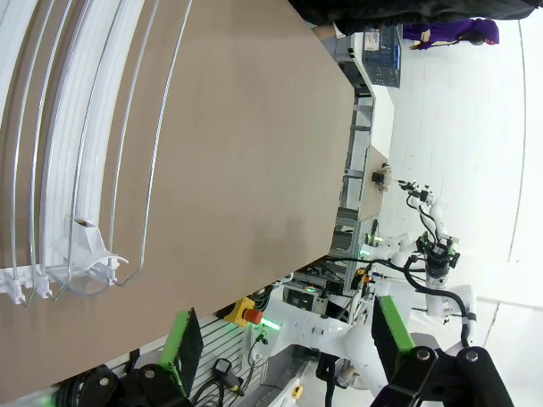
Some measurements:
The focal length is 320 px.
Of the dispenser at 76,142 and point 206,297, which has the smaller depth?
dispenser at 76,142
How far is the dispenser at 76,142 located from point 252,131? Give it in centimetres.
32.5
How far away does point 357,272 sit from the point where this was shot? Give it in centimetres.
271.8
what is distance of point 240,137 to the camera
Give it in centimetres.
51.0
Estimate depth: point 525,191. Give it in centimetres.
343.4
